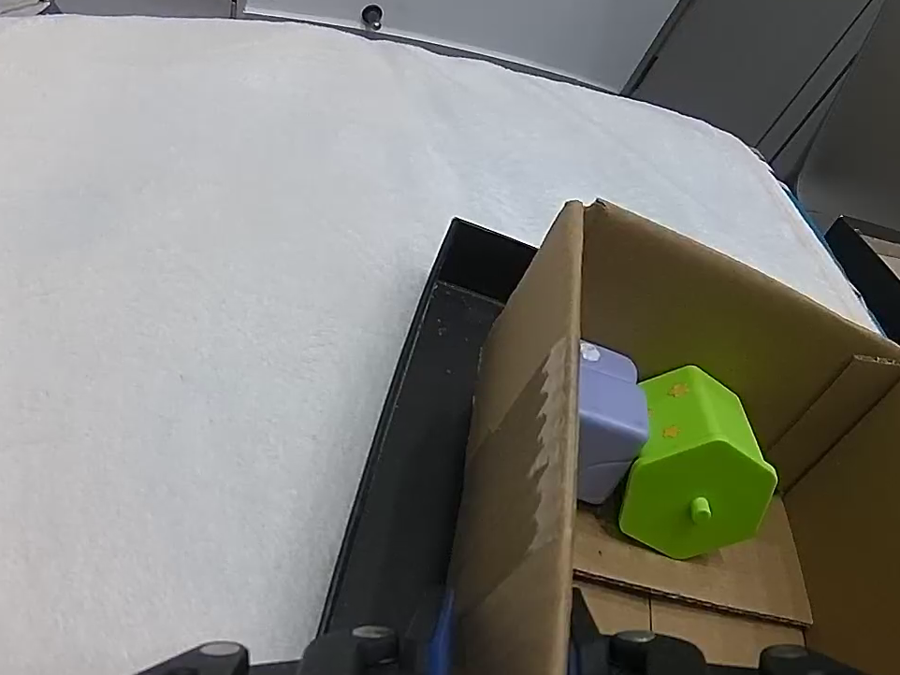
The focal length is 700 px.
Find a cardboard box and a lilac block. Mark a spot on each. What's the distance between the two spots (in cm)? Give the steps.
Cardboard box: at (888, 526), depth ≈ 21.2 cm
Lilac block: at (607, 423), depth ≈ 21.0 cm
Difference across the image ≈ 10.6 cm
Depth difference = 21.2 - 21.0 = 0.2 cm
Distance = √(difference across the image² + depth difference²) = √(10.6² + 0.2²) = 10.6 cm
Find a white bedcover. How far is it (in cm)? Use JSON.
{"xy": [93, 330], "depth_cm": 21.0}
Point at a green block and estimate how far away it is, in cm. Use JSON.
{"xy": [701, 480], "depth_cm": 21.6}
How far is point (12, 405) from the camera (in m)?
0.183
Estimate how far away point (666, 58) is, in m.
1.364
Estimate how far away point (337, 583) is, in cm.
18.2
